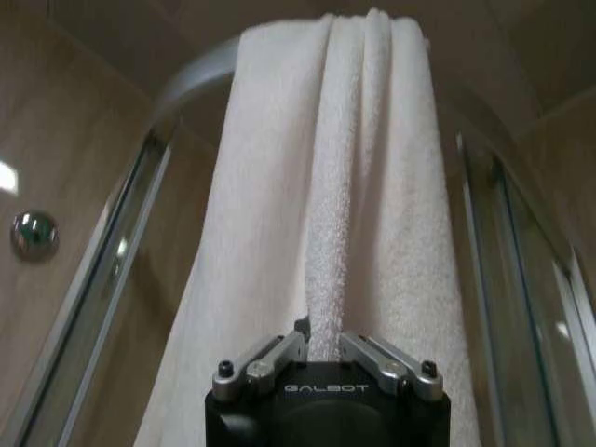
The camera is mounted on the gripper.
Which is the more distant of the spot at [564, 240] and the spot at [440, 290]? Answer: The spot at [564, 240]
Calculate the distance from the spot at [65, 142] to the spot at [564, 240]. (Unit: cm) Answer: ~122.7 cm
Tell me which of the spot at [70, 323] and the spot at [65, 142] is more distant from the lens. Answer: The spot at [65, 142]
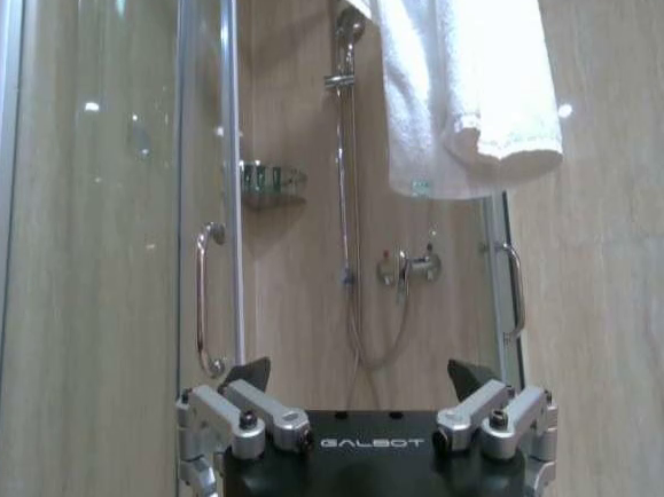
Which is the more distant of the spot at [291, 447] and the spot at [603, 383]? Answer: The spot at [603, 383]
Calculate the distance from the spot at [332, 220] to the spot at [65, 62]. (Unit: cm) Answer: ~79.4 cm
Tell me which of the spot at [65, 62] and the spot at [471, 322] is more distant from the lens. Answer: The spot at [471, 322]
